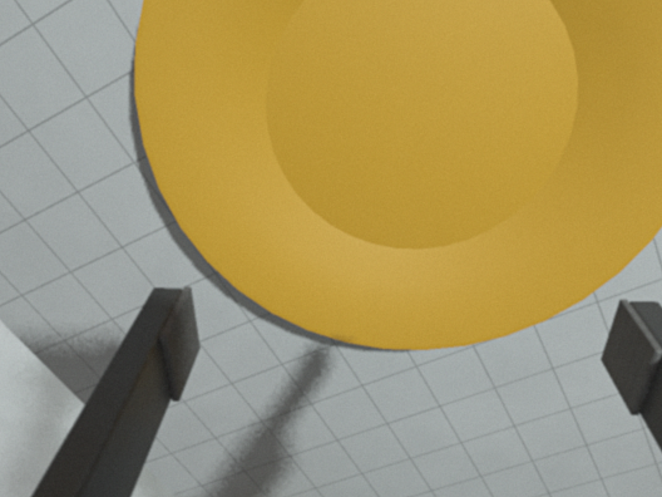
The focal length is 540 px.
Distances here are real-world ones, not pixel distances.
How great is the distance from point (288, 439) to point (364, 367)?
0.075 metres

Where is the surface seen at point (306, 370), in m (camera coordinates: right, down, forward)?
(-0.014, 0.068, 0.304)

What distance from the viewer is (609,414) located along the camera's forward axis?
308 millimetres

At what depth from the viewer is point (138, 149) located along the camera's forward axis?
0.243 metres

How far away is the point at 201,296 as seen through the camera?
11.12 inches

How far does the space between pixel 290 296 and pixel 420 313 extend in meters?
0.064

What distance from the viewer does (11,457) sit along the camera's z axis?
53.18 inches

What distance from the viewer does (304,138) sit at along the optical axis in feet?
0.759

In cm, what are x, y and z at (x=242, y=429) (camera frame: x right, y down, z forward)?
(-5.3, 10.9, 33.1)

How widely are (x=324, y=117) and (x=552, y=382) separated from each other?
0.194m

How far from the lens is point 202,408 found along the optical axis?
32.4cm

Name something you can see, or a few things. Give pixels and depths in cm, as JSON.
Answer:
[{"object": "plate", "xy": [429, 96], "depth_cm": 21.9}]

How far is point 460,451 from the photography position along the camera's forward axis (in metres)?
0.330

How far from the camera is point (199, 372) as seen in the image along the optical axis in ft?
1.014
